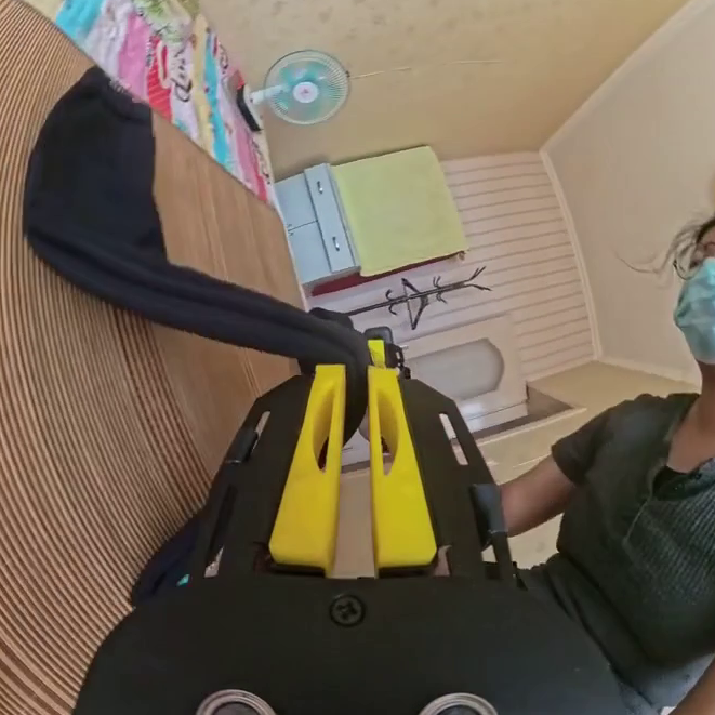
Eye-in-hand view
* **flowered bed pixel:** Not in frame
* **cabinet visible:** Y
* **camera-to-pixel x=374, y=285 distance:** 9 feet
